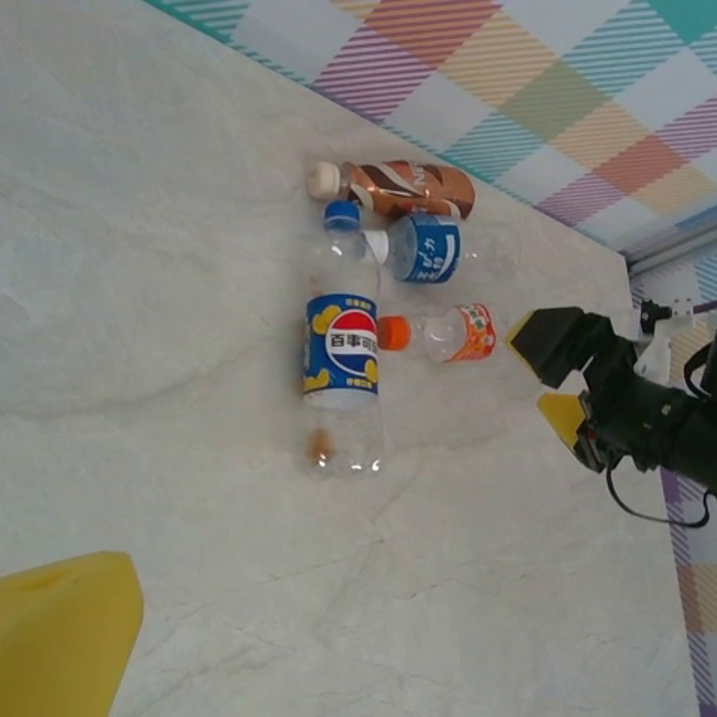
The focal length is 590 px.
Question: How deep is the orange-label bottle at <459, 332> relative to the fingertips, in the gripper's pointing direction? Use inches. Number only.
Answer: 16.6

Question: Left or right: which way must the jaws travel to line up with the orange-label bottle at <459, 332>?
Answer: right

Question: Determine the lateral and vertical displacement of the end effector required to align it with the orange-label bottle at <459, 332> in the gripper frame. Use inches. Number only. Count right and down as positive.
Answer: [1.1, 5.4]

